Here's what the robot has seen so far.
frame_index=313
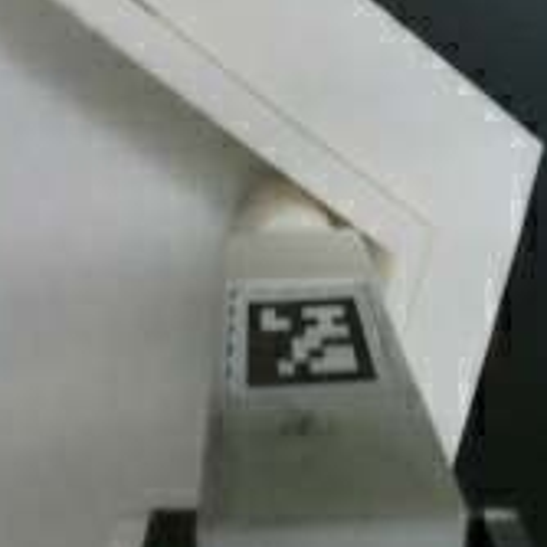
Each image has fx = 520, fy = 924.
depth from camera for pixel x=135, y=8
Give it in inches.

4.3

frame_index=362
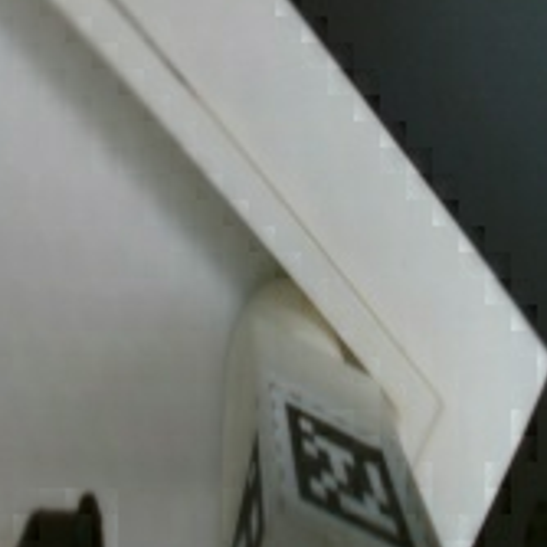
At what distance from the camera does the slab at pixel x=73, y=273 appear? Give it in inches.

5.4

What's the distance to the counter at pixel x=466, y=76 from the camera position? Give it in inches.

5.6

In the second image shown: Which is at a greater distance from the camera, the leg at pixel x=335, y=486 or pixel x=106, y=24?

pixel x=106, y=24

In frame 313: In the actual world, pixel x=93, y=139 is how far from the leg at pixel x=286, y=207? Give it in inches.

2.1

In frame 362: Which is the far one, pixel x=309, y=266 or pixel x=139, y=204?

pixel x=139, y=204

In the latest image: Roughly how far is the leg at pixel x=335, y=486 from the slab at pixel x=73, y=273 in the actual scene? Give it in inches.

3.3

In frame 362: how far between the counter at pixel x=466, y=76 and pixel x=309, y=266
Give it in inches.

2.3

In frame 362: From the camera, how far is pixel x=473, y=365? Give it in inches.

4.8

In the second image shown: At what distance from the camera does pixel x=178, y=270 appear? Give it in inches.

5.5

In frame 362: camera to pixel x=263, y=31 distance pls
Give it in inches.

4.2

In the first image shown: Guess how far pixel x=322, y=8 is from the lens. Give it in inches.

4.4

